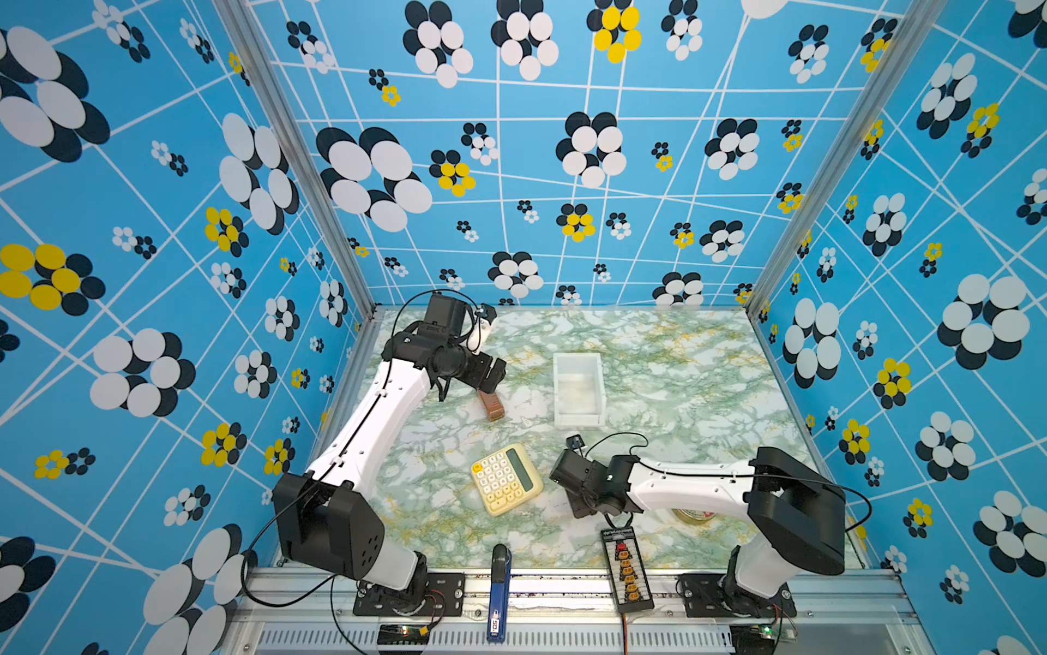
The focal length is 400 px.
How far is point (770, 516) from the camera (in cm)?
43.5
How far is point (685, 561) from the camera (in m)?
0.790
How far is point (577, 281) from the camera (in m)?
1.211
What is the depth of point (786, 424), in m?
0.976
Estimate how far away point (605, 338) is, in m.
1.154
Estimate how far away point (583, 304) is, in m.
1.273
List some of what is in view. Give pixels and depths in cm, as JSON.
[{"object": "black remote with orange buttons", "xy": [628, 574], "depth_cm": 75.4}, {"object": "yellow calculator", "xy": [505, 479], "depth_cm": 86.9}, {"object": "blue black utility knife", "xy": [501, 555], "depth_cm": 75.4}]
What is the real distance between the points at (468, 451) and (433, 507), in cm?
14.1
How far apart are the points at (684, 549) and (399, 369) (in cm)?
66.6
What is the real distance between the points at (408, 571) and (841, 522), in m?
0.598
